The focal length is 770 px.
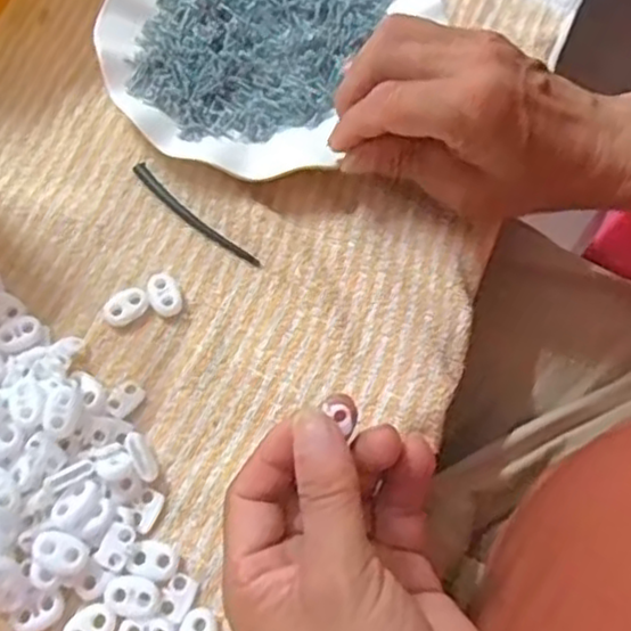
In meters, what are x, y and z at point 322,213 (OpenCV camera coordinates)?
(0.004, -0.053, 0.396)

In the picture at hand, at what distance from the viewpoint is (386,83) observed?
345mm

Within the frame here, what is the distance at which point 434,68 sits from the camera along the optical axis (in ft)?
1.113

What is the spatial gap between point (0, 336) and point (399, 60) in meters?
0.225

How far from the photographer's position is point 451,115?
329 millimetres

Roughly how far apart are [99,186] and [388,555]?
233 millimetres

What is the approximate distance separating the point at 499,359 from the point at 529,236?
0.238ft

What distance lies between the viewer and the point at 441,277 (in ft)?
1.251

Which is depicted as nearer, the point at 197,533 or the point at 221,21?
the point at 197,533

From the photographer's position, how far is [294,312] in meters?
0.373

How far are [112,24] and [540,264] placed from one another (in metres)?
0.276

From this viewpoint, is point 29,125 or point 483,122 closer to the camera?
point 483,122

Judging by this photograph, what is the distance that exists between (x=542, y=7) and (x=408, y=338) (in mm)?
235

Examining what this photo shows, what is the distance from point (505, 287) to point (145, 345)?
21.1 centimetres

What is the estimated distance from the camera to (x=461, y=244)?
0.386 metres

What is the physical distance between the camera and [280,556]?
0.956 feet

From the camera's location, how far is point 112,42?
40.6cm

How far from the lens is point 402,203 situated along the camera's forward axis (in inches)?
15.44

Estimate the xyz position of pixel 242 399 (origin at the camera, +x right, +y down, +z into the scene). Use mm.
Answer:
(-34, 38, 357)

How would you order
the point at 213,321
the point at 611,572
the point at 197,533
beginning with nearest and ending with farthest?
the point at 611,572 → the point at 197,533 → the point at 213,321

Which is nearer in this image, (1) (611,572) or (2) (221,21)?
(1) (611,572)

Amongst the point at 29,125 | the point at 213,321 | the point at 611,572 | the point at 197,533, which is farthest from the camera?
the point at 29,125

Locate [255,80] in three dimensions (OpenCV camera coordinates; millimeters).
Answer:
(-33, -130, 415)
